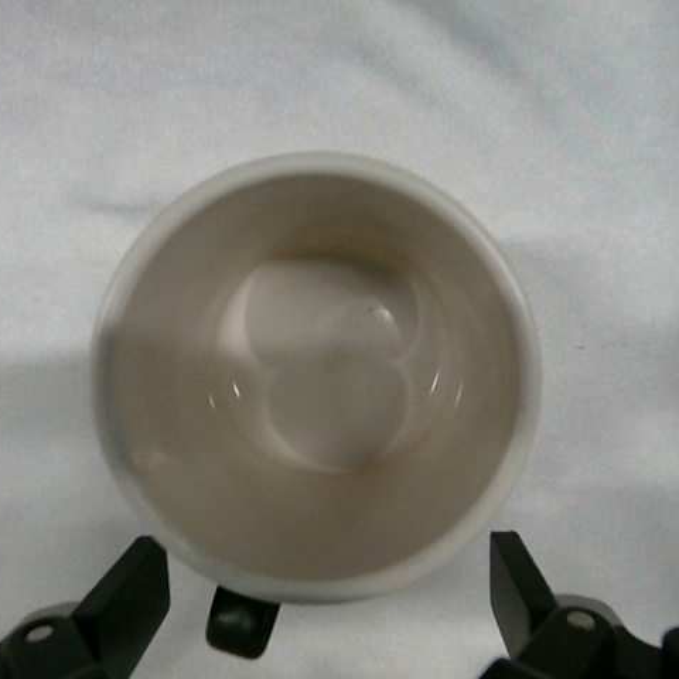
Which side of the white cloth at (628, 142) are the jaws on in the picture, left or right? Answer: Left
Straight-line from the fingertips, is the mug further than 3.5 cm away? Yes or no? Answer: Yes
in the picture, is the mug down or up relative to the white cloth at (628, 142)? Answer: Down
